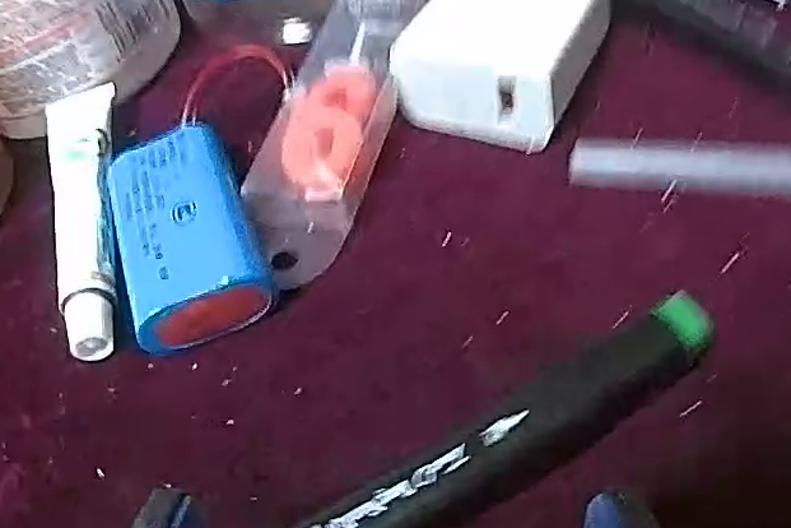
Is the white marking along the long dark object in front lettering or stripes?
Lettering

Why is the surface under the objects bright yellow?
It isn't yellow; it's dark maroon.

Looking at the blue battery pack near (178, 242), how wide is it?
35 mm or so.

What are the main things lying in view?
White tube, blue battery pack, clear package with orange rings, white boxy object, translucent stick, black marker-like object with green end

